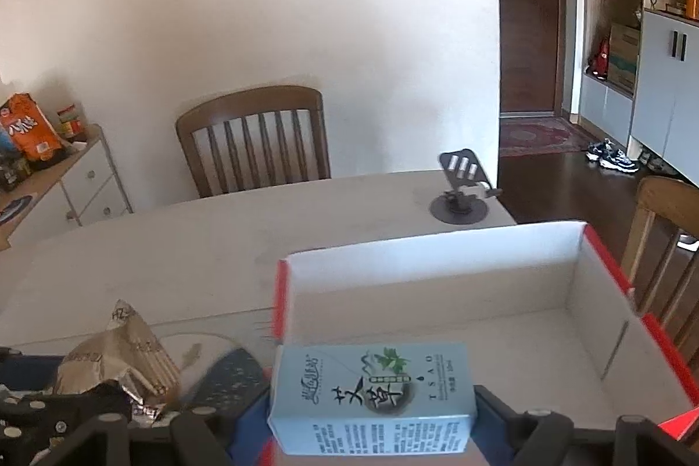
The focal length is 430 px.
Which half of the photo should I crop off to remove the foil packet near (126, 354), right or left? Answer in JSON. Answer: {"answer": "left"}
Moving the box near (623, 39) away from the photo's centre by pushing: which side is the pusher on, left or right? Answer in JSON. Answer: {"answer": "left"}
